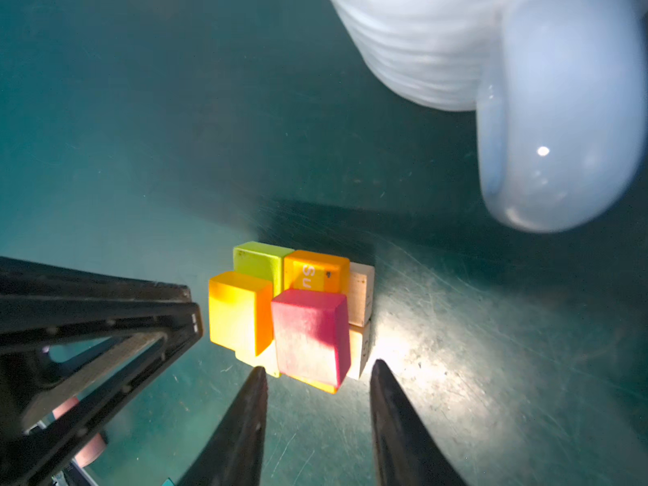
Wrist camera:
depth check: pixel x=48, y=106 vs pixel x=413, y=263, which is farther -> Pixel x=48, y=106 lies farther out.
Less than 5 cm from the camera: is that where pixel x=425, y=438 is? (yes/no) -> No
From this vantage point, how far off is pixel x=28, y=58? (Unit: centimeters) Round it. -> It's 25 cm away.
